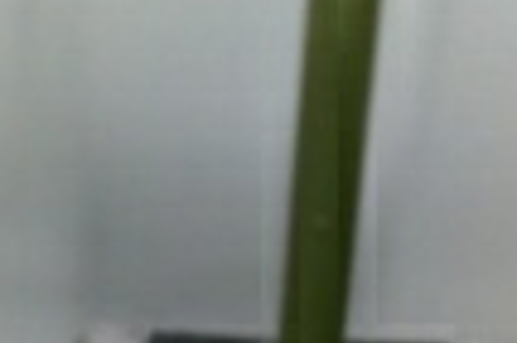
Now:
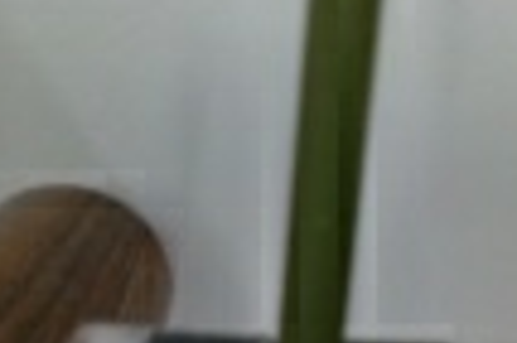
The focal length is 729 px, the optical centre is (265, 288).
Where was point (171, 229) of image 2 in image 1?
out of view
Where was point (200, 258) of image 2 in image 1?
out of view
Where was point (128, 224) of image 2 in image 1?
out of view
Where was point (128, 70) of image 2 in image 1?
out of view
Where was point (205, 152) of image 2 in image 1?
out of view
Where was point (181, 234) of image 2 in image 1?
out of view
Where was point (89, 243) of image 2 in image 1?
out of view
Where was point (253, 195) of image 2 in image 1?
out of view
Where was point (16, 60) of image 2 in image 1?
out of view
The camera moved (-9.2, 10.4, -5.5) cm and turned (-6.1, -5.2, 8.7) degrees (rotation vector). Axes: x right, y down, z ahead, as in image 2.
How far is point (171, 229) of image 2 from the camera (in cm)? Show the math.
In image 1: out of view, so can't triangulate
Depth ≈ 31.4 cm
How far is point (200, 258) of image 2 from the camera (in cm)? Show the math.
In image 1: out of view, so can't triangulate
Depth ≈ 31.9 cm
